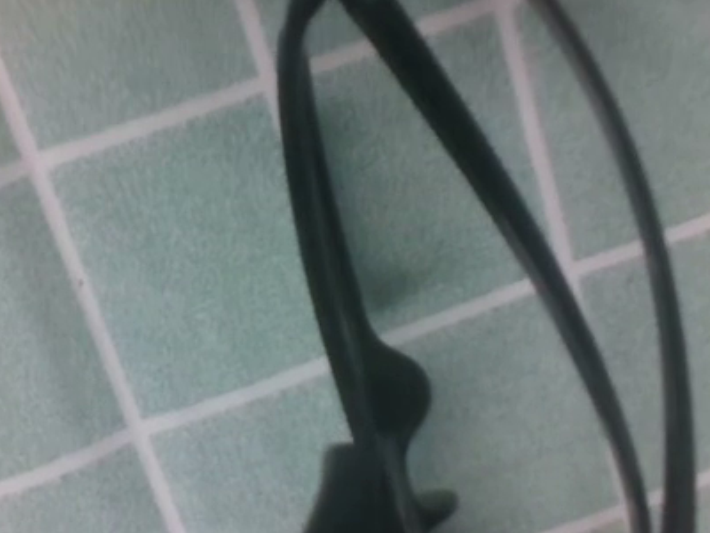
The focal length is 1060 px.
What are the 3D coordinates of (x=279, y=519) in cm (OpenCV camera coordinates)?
(-1.3, 4.4, 18.2)

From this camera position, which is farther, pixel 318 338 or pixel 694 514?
pixel 694 514

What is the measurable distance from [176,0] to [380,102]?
0.04 meters

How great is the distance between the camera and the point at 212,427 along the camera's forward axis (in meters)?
0.18

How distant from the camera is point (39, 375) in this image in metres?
0.17

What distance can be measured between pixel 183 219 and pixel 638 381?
3.39 inches

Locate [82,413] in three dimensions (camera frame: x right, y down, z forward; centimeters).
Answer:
(-4.4, 2.4, 17.0)

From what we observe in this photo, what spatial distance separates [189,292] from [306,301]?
0.02 m

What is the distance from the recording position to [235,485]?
179 mm

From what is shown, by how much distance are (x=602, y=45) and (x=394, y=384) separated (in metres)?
0.07

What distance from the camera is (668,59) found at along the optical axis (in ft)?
0.60

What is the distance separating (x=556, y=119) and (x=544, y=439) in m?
0.06

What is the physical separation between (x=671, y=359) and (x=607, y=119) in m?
0.04

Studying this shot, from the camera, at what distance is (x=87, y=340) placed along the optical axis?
169 mm

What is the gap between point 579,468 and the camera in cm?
19.6

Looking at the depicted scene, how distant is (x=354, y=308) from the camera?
0.18 m

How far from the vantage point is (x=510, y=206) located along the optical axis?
182 millimetres

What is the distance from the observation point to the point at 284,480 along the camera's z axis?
0.18 meters

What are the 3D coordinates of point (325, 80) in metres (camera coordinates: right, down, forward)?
(-0.005, -0.029, 0.171)

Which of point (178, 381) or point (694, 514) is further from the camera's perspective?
point (694, 514)

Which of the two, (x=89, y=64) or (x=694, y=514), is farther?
(x=694, y=514)
